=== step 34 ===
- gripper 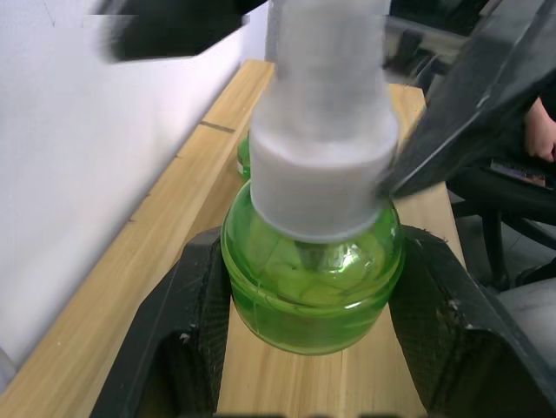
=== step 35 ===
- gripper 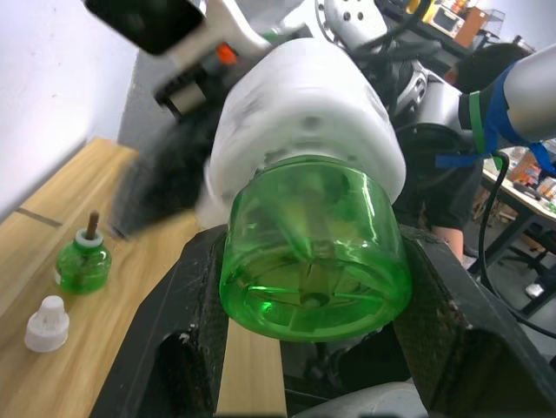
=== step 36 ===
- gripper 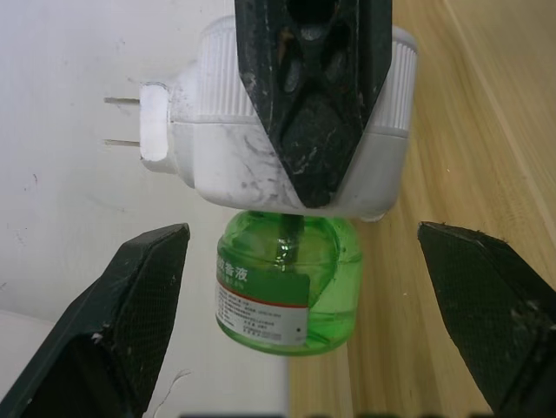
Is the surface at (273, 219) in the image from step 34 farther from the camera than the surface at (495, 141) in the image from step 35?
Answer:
no
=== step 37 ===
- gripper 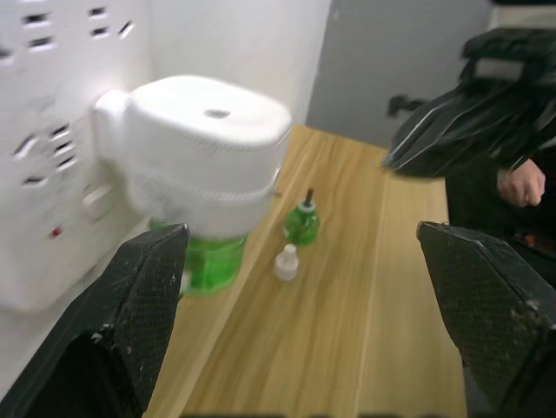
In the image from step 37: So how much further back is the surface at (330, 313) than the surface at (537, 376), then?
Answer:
around 27.0 cm
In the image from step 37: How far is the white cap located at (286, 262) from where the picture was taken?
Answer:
around 34.4 cm
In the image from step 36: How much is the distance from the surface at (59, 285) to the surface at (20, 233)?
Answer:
around 4.5 cm
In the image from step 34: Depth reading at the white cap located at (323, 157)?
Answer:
around 5.3 cm
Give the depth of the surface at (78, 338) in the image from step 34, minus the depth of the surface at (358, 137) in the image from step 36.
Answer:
15.4 cm
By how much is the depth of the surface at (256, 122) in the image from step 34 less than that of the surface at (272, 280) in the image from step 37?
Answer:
29.1 cm
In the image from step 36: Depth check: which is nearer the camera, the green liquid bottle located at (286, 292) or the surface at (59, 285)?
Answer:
the green liquid bottle located at (286, 292)
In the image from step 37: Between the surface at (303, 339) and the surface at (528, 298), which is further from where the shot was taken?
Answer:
the surface at (303, 339)
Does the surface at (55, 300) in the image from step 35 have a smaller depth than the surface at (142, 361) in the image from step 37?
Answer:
no
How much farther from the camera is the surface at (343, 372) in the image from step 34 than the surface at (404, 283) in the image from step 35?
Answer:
14.9 cm
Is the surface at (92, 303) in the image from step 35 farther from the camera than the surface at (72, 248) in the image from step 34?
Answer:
yes
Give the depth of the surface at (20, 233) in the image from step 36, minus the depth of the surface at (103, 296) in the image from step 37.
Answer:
17.6 cm
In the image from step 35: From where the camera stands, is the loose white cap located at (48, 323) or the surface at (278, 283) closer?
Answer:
the surface at (278, 283)
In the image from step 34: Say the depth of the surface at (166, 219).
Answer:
around 30.0 cm
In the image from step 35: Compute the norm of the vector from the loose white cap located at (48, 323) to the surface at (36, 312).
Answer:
around 4.2 cm
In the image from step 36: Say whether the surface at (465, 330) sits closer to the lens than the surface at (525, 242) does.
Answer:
yes
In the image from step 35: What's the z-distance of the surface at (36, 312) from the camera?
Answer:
around 27.6 cm
